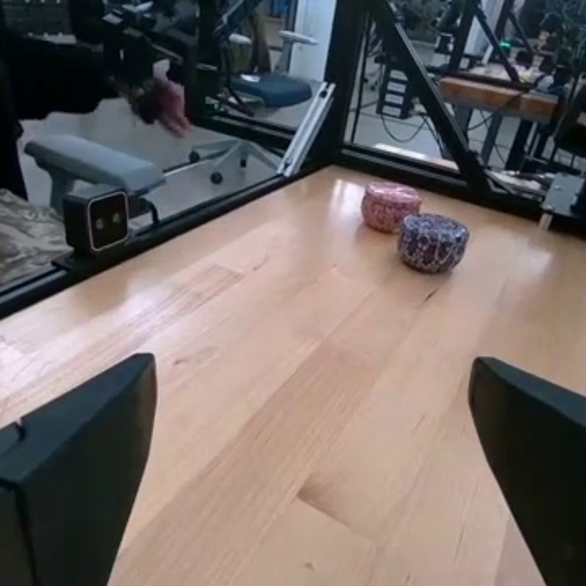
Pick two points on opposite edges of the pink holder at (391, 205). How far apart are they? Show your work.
Actual size ≈ 5.1 cm
Edge pixels: (385, 231), (395, 185)
Size in pixels = √((395 − 385)² + (231 − 185)²) = 47 px
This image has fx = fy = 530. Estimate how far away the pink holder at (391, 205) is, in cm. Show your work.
Distance = focal length × actual size ÷ size in pixels = 530 × 5.1 ÷ 47 = 57.5 cm
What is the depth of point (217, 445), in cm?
28.1
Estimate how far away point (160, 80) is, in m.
0.717
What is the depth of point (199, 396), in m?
0.313
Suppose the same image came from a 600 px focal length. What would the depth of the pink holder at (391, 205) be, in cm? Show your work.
Distance = focal length × actual size ÷ size in pixels = 600 × 5.1 ÷ 47 = 65.1 cm
